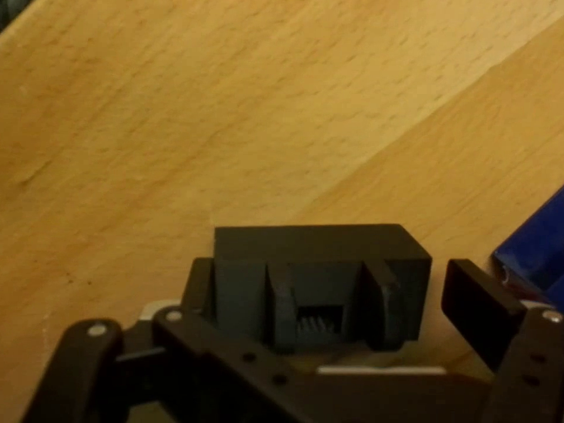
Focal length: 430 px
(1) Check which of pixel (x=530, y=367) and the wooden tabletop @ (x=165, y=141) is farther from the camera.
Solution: the wooden tabletop @ (x=165, y=141)
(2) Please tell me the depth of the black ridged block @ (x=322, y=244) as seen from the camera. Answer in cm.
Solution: 16.1 cm
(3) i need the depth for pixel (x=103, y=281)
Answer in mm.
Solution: 174 mm
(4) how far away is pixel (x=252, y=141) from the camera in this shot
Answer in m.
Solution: 0.160 m
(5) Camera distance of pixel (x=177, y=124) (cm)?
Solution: 15.4 cm
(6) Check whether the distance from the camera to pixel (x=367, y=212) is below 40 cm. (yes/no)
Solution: yes
